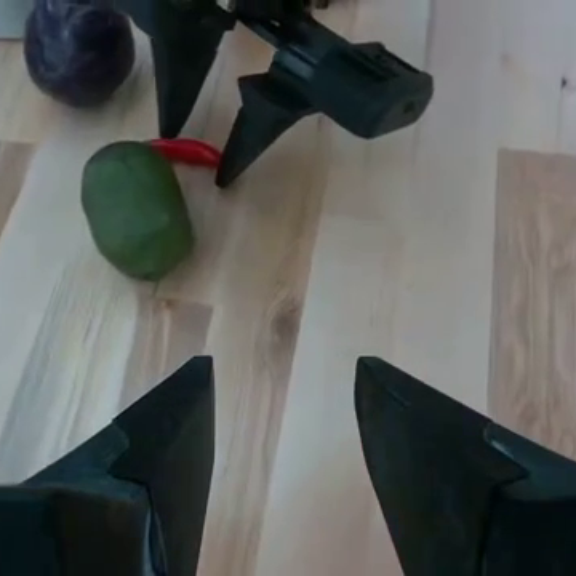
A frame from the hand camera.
If the goal is to get the dark green fruit located at (133, 202) nearer the photo's vertical midline, should I tap its left or right side?
Left
If this photo were printed on thin paper, held up to a light and viewed from the back, on which side would the red chili located at (184, 151) be: left or right?
Right
